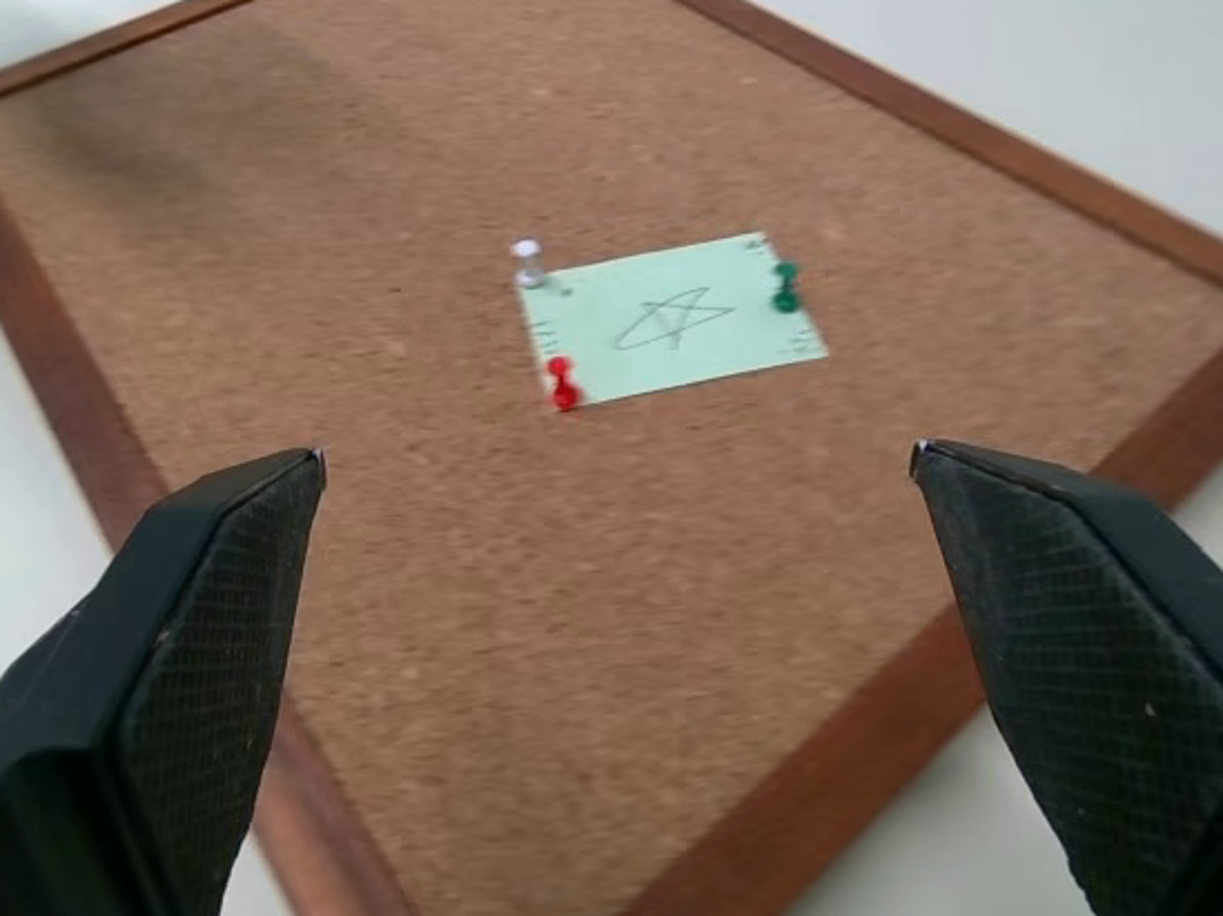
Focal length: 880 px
Query: Quick question, how long is the green note located at 667,317? Round it.
Result: ~8 centimetres.
Query: Guess how far the green note located at 667,317 is from the lens. Round it.
Result: ~25 centimetres.
